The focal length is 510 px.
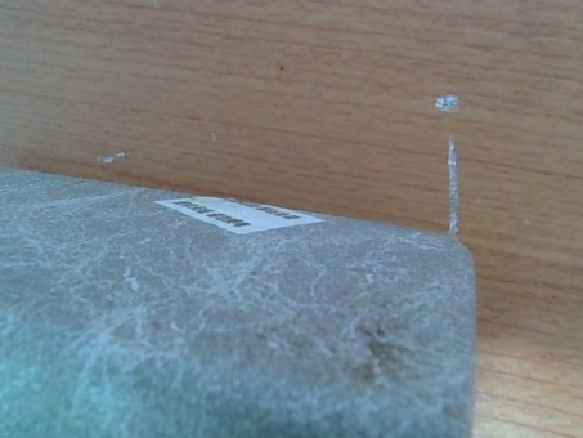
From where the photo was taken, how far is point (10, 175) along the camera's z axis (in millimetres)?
117

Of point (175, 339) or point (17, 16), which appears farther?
point (17, 16)

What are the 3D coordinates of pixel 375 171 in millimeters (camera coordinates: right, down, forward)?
(19, -11, 116)

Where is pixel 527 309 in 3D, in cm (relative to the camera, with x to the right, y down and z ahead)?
(5.1, 2.0, 10.8)

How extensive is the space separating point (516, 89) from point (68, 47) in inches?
4.67

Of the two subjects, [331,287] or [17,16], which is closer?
[331,287]

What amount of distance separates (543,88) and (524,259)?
1.43 inches

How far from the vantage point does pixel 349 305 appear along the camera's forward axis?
0.061 meters

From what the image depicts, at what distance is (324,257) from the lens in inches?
3.15

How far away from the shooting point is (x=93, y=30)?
139 mm

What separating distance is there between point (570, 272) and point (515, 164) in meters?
0.025

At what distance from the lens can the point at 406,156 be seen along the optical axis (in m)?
0.113

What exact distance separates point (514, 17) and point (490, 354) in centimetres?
7.3

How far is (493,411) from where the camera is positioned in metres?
0.112

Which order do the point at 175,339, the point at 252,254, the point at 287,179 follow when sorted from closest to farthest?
1. the point at 175,339
2. the point at 252,254
3. the point at 287,179

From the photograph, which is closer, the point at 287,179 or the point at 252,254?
the point at 252,254

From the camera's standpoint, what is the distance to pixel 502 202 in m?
0.107

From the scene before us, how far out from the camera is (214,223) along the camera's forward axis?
0.309 feet

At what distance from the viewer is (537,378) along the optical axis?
0.356ft

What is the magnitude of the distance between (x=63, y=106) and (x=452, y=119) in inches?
4.21

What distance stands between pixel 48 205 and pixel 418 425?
7.9 centimetres

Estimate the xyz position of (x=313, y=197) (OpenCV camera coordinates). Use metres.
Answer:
(0.005, -0.005, 0.122)

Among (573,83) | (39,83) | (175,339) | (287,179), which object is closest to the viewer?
(175,339)
